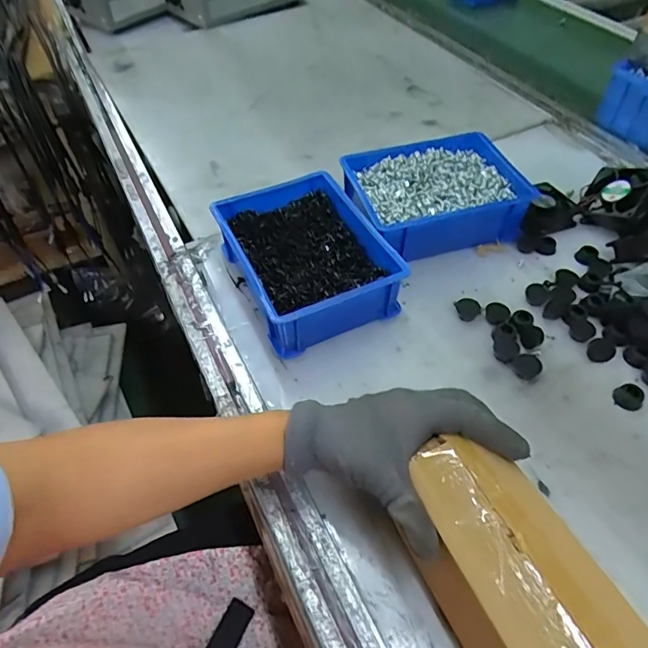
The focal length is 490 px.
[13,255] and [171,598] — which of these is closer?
[171,598]

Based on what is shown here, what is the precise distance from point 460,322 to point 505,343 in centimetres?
4.9

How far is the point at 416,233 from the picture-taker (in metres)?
0.53

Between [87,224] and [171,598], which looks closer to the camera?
[171,598]

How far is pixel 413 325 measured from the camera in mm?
508

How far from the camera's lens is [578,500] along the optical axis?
0.40 meters

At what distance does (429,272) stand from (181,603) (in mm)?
416

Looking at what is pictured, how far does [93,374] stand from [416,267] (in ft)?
2.69

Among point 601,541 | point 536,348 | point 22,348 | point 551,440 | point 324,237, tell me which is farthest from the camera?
point 22,348

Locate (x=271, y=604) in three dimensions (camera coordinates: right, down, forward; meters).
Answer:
(-0.052, 0.278, 0.482)

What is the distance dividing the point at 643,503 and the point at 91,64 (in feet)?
3.03

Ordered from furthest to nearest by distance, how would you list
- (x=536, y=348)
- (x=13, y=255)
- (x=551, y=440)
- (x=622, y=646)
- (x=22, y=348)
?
1. (x=13, y=255)
2. (x=22, y=348)
3. (x=536, y=348)
4. (x=551, y=440)
5. (x=622, y=646)

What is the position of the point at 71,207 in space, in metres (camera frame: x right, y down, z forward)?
(-0.549, -0.253, 1.057)

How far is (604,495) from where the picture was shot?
0.40m

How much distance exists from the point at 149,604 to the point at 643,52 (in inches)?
34.39

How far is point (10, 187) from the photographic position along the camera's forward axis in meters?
0.99

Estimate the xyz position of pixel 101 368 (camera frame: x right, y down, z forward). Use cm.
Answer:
(-50.9, 10.2, 111.0)

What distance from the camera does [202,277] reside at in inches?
22.06

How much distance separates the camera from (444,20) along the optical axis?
3.768ft

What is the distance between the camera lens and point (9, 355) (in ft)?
3.24

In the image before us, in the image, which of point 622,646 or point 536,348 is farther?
point 536,348

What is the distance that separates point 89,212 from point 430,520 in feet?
3.40

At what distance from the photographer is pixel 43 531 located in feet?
0.99
